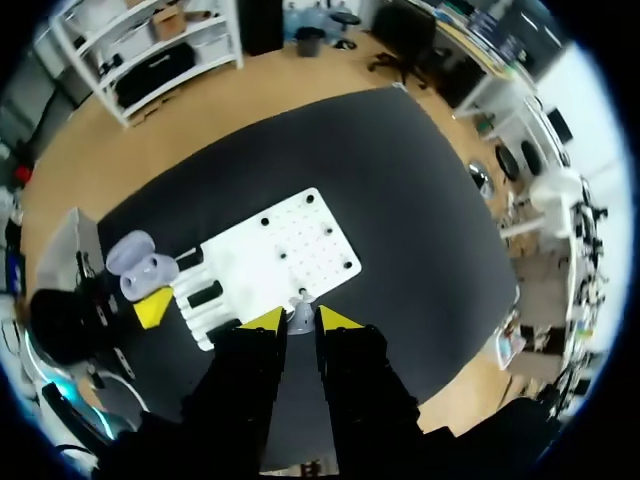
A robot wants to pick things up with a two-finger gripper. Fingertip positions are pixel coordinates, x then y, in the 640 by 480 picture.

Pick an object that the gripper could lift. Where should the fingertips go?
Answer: [[205, 282], [217, 306]]

